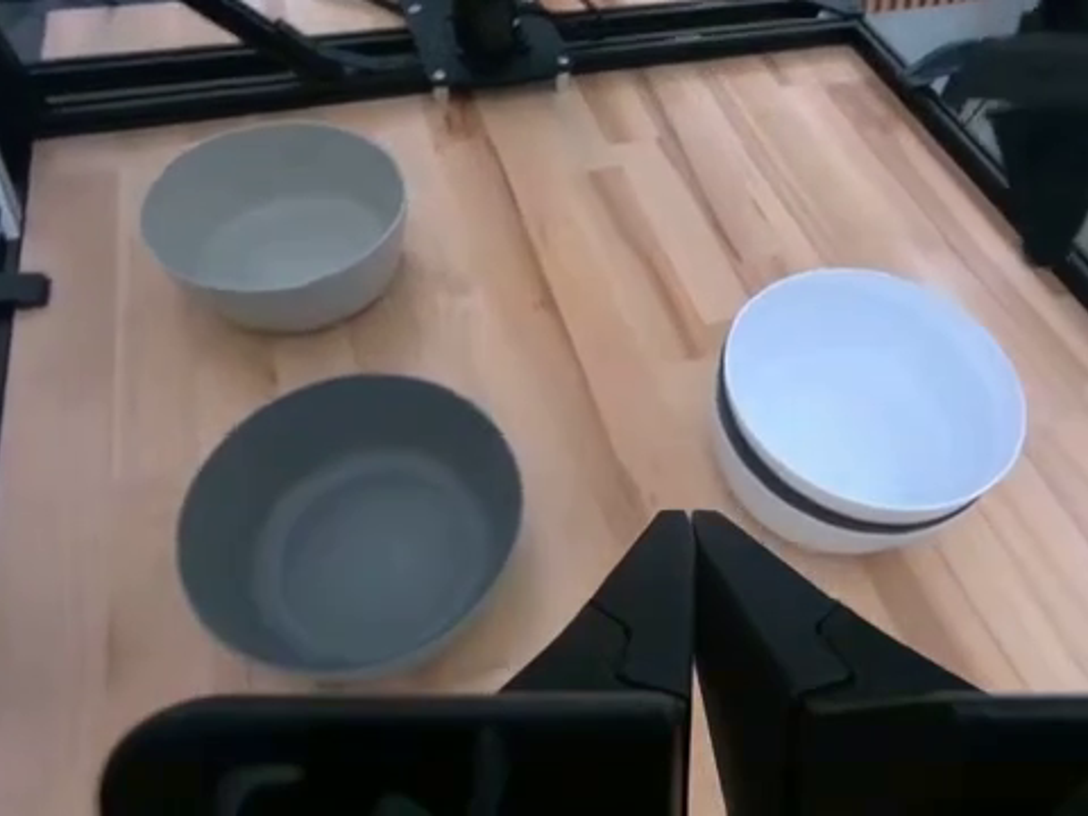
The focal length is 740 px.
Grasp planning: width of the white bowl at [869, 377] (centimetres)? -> 16.0 cm
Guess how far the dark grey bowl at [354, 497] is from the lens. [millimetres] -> 413 mm
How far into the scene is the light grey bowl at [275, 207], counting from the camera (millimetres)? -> 527 mm
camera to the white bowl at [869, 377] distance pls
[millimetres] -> 461 mm
